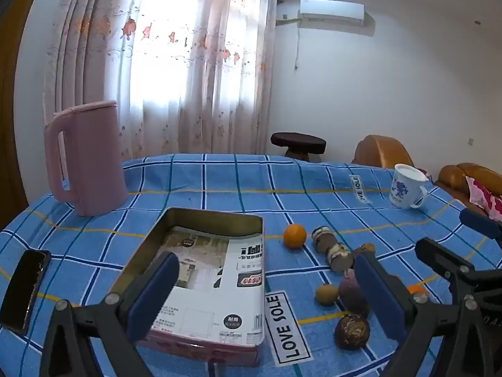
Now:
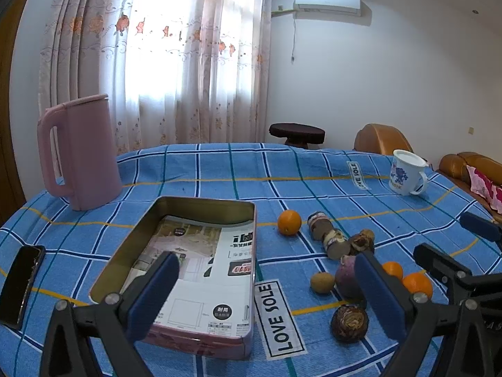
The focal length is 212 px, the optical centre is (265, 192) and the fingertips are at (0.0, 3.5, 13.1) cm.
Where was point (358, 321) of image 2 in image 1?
[360, 330]
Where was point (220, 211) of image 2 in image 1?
[228, 223]
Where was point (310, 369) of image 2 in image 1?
[316, 374]
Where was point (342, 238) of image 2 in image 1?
[345, 252]
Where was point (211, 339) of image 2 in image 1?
[221, 346]
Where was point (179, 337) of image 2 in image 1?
[191, 345]
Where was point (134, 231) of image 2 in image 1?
[145, 242]
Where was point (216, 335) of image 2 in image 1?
[226, 343]
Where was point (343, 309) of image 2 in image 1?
[346, 319]
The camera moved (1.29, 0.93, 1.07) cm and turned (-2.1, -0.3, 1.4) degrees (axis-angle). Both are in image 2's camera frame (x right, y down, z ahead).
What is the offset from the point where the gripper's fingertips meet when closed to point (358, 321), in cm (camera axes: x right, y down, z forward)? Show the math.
Match in image 1: (360, 330)
Lens distortion: too large to triangulate
Estimated depth ≈ 15.4 cm
Right of the camera ≈ 8.4 cm
Down from the camera ≈ 11.8 cm
From the fingertips = (right, down, depth) - fingertips = (8.4, 11.8, 15.4) - (0.0, 3.5, 13.1) = (8.4, 8.3, 2.3) cm
Between the fingers? no
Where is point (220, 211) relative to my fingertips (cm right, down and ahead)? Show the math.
Match in image 1: (228, 223)
Lens distortion: small
Corrected for the turn = (228, 223) rotated by (2.1, 0.3, -1.4) degrees = (230, 216)
Parallax in x = 230 - 220 = 10 px
Pixels from centre = 230 - 265 = -35 px
Depth = (focal length * move right - pixels from centre * move ahead) / parallax = (212 * 1.29 - (-35) * 1.07) / 10 = (273.48 - (-37.45)) / 10 = 310.93 / 10 = 31.1 cm
Right of the camera ≈ -6.8 cm
Down from the camera ≈ 2.8 cm
From the fingertips = (right, down, depth) - fingertips = (-6.8, 2.8, 31.1) - (0.0, 3.5, 13.1) = (-6.8, -0.7, 18.0) cm
Between the fingers? no
